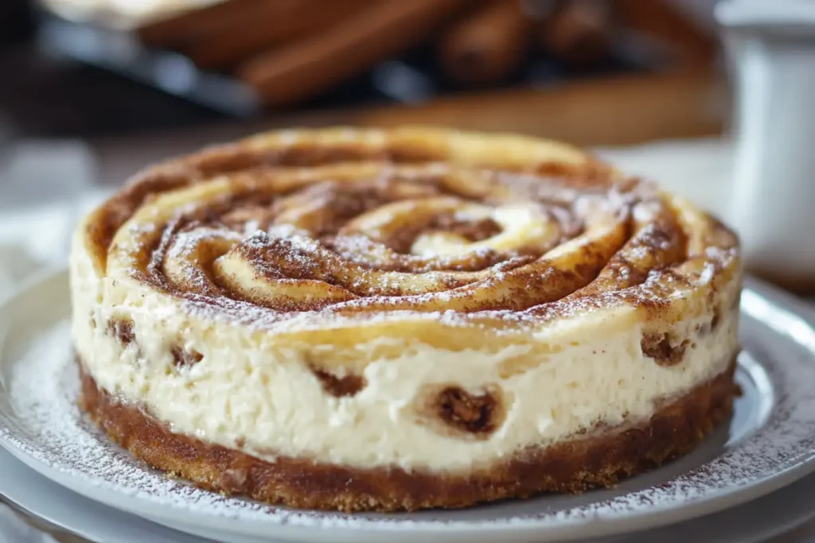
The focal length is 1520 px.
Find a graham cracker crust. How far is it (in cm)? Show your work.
Pixel: (416, 486)
Edges: (118, 443), (729, 413)
Span in pixels = √((729 − 118)² + (443 − 413)²) = 612 px
Physical span ≈ 18.5 cm
Depth = focal length × physical span / span in pixels = 1520 × 18.5 / 612 = 45.9 cm
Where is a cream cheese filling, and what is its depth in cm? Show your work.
Pixel: (394, 387)
Edges: (86, 363), (726, 368)
Span in pixels = √((726 − 86)² + (368 − 363)²) = 640 px
Physical span ≈ 19.1 cm
Depth = focal length × physical span / span in pixels = 1520 × 19.1 / 640 = 45.4 cm
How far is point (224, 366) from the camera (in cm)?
45.3
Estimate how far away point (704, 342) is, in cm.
48.9
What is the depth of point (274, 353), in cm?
44.4
